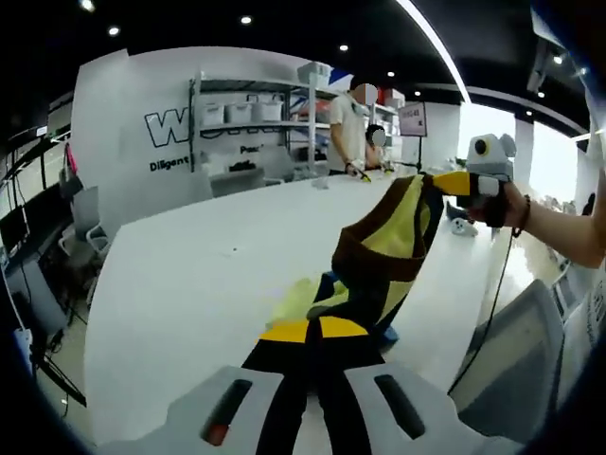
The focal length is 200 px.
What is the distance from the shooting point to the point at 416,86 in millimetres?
3839

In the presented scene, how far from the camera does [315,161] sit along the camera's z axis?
2.789 metres

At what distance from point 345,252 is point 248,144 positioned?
288.7cm

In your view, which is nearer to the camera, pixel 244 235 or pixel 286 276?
pixel 286 276

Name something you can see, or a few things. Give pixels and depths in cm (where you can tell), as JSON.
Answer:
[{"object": "white table", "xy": [190, 275], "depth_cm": 42.9}, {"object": "shelves", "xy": [256, 104], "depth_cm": 192.7}, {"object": "pale yellow-green sheet", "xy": [294, 298]}]

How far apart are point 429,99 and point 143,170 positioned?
6.556 m

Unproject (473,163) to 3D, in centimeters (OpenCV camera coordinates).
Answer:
(23.1, -8.9, 19.8)

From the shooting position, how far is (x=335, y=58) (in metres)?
2.840

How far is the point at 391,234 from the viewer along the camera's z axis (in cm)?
15.2

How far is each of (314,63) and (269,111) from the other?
1105 millimetres

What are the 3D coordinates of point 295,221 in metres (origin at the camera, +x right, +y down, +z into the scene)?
(-0.043, -0.023, 0.726)

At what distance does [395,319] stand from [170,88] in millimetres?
2964

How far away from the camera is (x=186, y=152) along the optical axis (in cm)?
208.6

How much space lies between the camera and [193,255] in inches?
20.09

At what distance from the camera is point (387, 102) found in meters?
3.793

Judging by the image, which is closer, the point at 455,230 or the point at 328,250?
the point at 328,250

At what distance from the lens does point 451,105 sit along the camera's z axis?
3697mm

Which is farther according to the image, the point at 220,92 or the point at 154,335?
the point at 220,92
